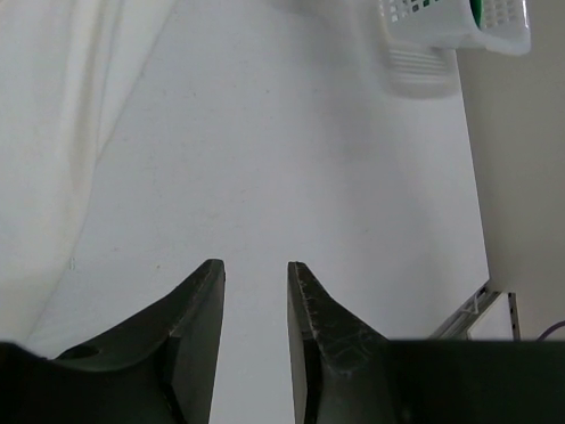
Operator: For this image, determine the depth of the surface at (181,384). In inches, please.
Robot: 3.2 in.
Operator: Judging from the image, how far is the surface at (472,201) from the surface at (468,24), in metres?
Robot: 0.327 m.
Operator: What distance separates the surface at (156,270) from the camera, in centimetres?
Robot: 26.5 cm.
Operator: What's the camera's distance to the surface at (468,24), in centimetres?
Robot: 43.7 cm.
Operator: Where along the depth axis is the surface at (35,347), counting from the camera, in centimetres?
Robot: 21.0 cm.
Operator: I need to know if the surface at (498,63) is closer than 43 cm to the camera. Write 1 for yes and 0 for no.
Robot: 0
